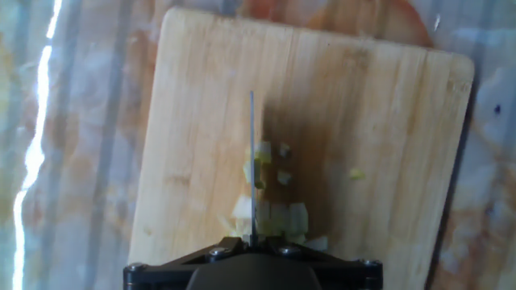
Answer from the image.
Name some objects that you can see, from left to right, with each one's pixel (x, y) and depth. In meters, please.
- chopped pale green vegetable: [227, 224]; 0.287 m
- chopped pale green vegetable: [243, 208]; 0.286 m
- chopped pale green vegetable: [243, 225]; 0.286 m
- chopped pale green vegetable: [247, 167]; 0.280 m
- chopped pale green vegetable: [260, 184]; 0.283 m
- chopped pale green vegetable: [263, 153]; 0.279 m
- chopped pale green vegetable: [263, 213]; 0.283 m
- chopped pale green vegetable: [264, 227]; 0.278 m
- chopped pale green vegetable: [280, 213]; 0.282 m
- chopped pale green vegetable: [284, 178]; 0.283 m
- chopped pale green vegetable: [285, 150]; 0.280 m
- chopped pale green vegetable: [298, 213]; 0.283 m
- chopped pale green vegetable: [300, 239]; 0.281 m
- chopped pale green vegetable: [321, 244]; 0.288 m
- chopped pale green vegetable: [355, 174]; 0.281 m
- wooden cutting board: [372, 129]; 0.277 m

